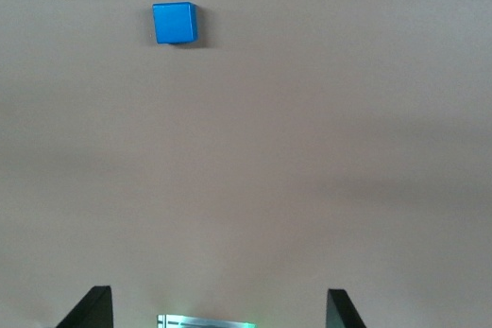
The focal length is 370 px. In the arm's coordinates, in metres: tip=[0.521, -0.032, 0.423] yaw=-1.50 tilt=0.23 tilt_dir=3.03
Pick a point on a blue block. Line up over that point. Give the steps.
Blue block: at (175, 20)
Where the gripper would land: (249, 109)
Error right in the image: about -0.093 m
Error up in the image: about 0.129 m
Image right, in the arm's axes = (cos(yaw), sin(yaw)) = (cos(-1.50), sin(-1.50)) = (0.071, -0.997)
Image up, in the arm's axes = (-sin(yaw), cos(yaw)) = (0.997, 0.071)
Move = error right * image right + error up * image up = -0.093 * (0.071, -0.997) + 0.129 * (0.997, 0.071) = (0.122, 0.102) m
Target = tip + move = (0.521, -0.032) + (0.122, 0.102) = (0.643, 0.070) m
Length of the move = sqrt(0.122^2 + 0.102^2) = 0.159 m
Lined up to begin with (within 0.02 m)? 0.159 >= 0.02, so no
